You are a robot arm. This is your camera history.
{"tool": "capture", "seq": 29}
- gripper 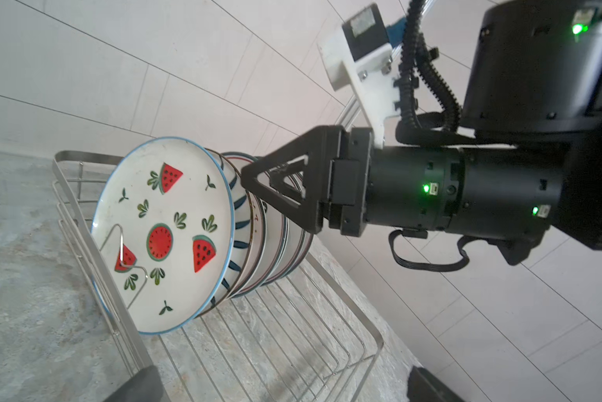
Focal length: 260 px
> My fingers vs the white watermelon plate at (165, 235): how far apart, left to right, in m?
left: 0.133
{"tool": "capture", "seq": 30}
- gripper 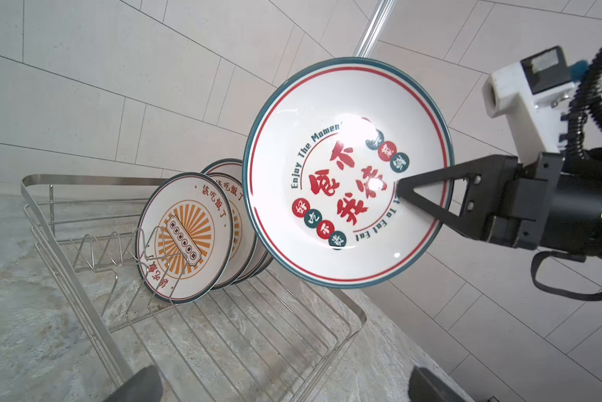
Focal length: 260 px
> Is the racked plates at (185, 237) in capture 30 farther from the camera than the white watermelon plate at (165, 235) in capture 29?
Yes
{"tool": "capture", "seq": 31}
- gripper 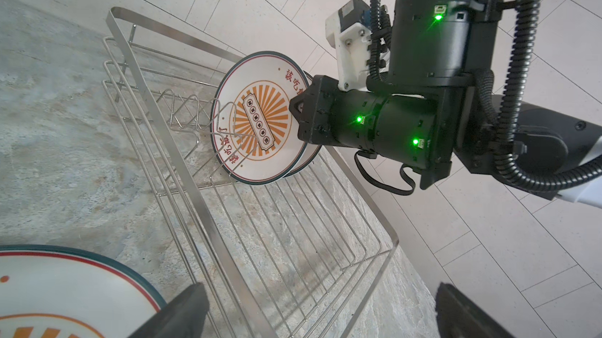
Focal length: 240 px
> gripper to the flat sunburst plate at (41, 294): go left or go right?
left
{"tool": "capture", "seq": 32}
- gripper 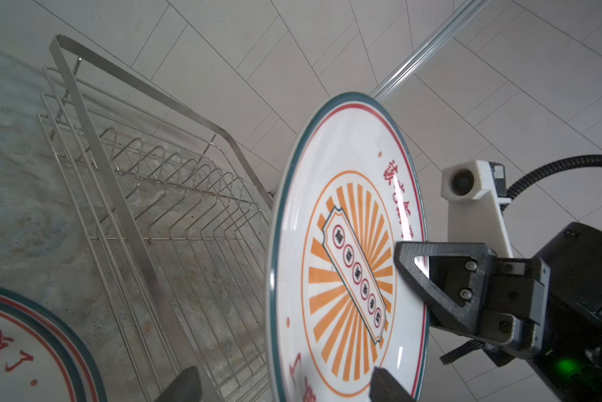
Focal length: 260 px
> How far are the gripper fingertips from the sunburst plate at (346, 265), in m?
0.066
